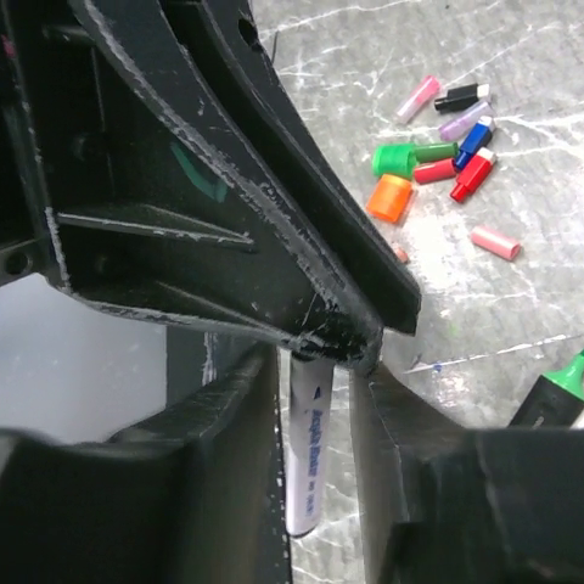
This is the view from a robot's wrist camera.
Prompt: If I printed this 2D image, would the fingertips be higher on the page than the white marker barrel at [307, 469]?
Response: Yep

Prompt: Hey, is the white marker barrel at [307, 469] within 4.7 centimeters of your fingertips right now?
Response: Yep

